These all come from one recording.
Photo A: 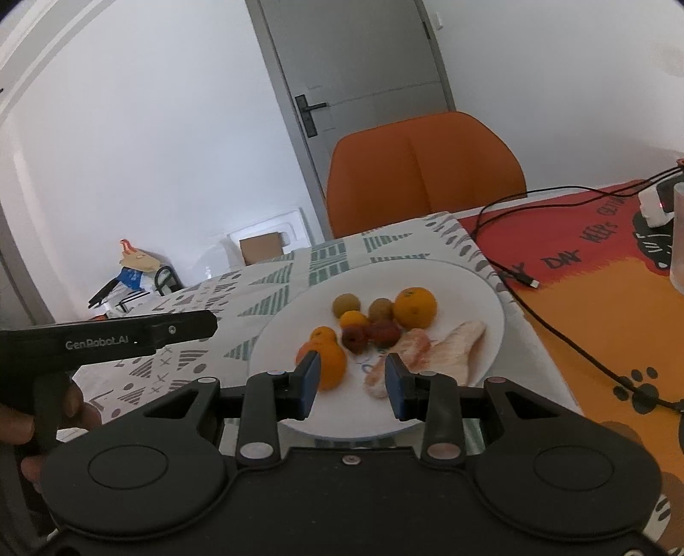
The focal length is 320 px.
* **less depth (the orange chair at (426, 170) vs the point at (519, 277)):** The point at (519, 277).
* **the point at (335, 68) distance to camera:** 53 inches.
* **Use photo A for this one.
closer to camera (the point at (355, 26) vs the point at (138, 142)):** The point at (355, 26).
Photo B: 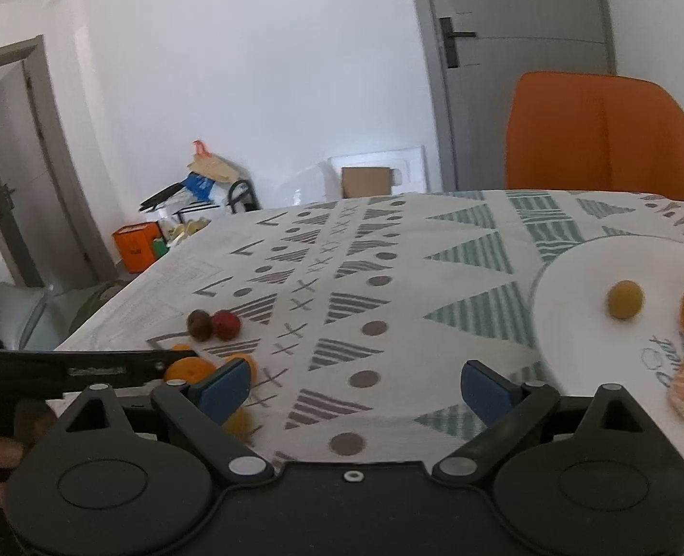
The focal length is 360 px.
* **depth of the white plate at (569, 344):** 7 inches.
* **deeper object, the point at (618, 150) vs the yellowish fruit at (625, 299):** The point at (618, 150).
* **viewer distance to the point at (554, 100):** 21 inches.
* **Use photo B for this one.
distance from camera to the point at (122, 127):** 75 inches.
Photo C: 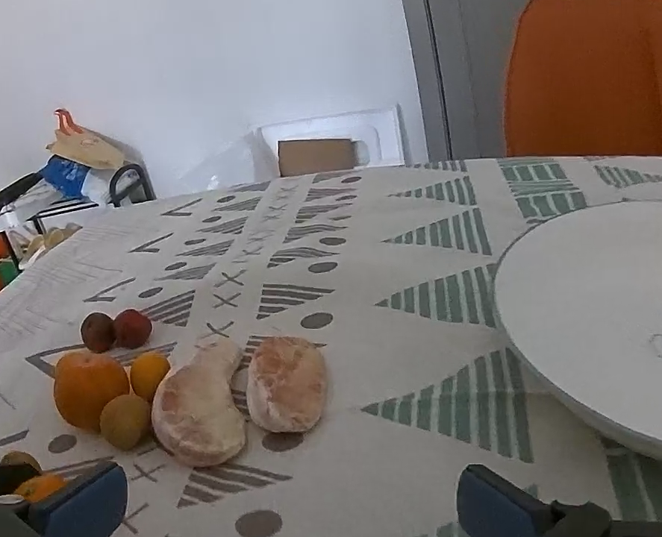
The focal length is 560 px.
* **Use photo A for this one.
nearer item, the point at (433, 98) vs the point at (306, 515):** The point at (306, 515).
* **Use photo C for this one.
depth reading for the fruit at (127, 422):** 10 inches.
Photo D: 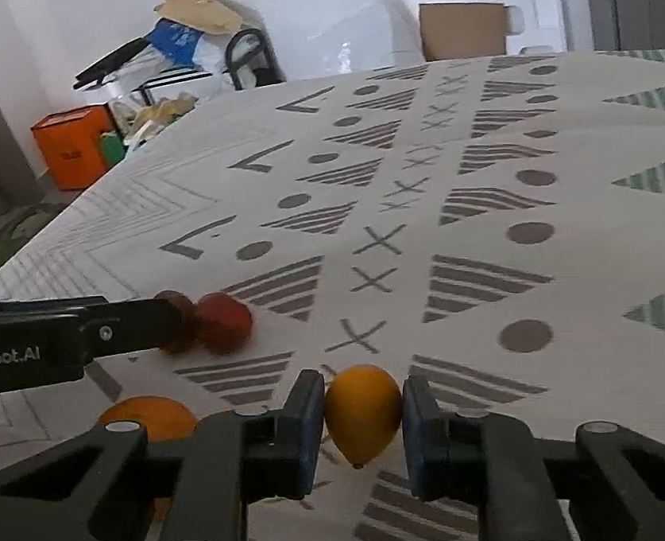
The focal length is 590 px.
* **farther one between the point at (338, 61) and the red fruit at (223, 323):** The point at (338, 61).
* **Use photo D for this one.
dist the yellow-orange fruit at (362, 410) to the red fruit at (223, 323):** 5 inches.
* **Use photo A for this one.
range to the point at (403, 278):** 12 inches.
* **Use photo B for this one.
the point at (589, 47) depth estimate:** 40 inches.
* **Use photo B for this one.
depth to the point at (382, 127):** 61 inches.
